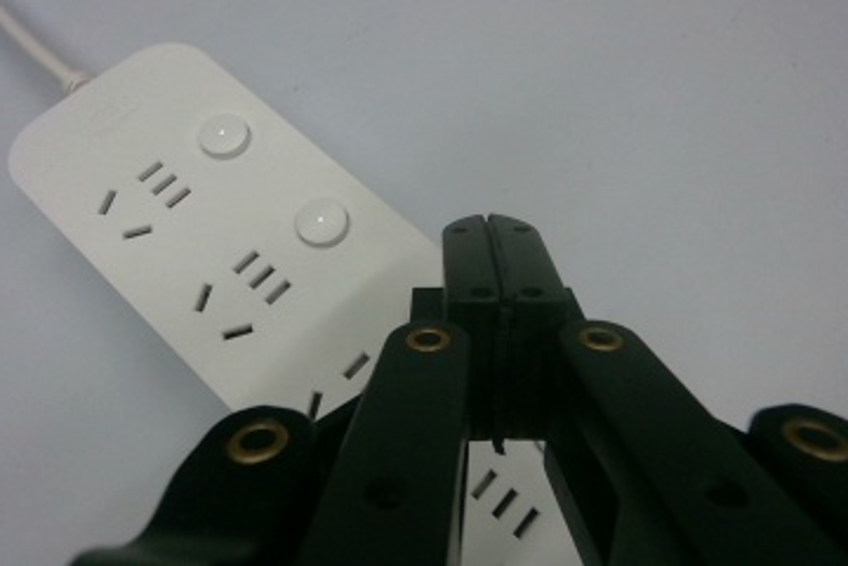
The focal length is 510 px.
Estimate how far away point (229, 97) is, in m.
0.158
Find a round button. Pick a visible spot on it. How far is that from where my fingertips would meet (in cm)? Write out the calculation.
Where the fingertips would meet: pixel (472, 261), depth ≈ 10.8 cm
Round button: pixel (321, 220), depth ≈ 14.3 cm
Ahead = object depth - fingertip depth = 14.3 - 10.8 = 3.5 cm
Right of the fingertips ≈ -4.1 cm
Down from the fingertips ≈ -1.3 cm
Distance = √(ahead² + right² + down²) = √(3.5² + (-4.1)² + (-1.3)²) = 5.5 cm
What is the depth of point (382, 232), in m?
0.145
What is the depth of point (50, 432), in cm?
15.0
